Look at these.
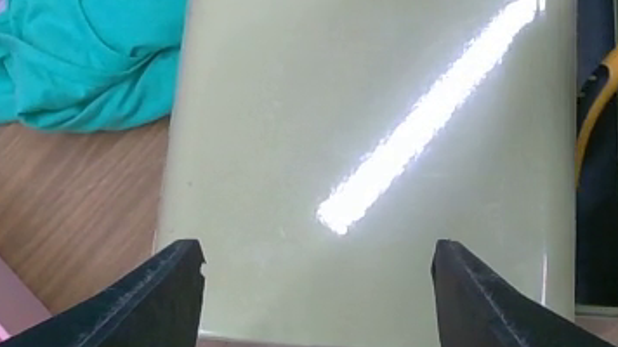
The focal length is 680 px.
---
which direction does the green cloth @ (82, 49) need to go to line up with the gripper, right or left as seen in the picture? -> right
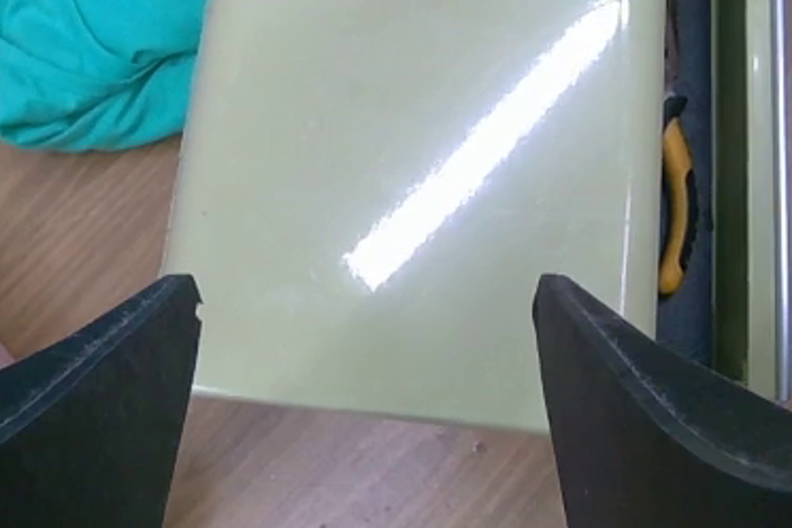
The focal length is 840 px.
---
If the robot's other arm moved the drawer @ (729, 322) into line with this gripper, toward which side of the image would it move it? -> left
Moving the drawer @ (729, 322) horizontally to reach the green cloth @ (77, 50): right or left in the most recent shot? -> left
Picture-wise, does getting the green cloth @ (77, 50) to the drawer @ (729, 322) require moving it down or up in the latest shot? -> down
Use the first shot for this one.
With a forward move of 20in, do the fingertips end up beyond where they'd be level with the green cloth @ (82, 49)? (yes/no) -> Yes.
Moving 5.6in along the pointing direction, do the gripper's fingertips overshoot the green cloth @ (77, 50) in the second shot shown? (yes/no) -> No.
